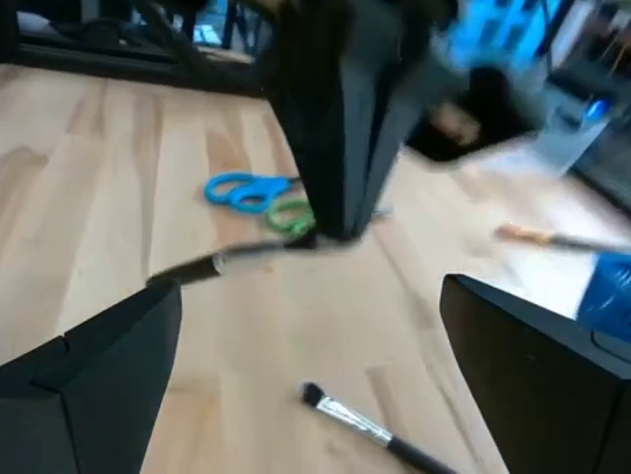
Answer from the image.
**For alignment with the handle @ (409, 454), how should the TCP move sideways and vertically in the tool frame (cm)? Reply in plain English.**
Shift it 5.4 centimeters to the right and 13.3 centimeters down.

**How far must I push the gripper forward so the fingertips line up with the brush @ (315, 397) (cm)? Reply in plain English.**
9.7 centimeters ahead.

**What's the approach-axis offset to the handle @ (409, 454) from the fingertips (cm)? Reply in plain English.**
7.5 centimeters forward.

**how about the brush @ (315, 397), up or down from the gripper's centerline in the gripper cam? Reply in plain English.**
Nudge it down.

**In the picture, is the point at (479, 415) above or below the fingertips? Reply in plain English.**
In the picture, the point at (479, 415) is below the fingertips.

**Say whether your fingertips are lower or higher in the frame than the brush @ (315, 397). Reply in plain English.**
The fingertips are higher in the frame.

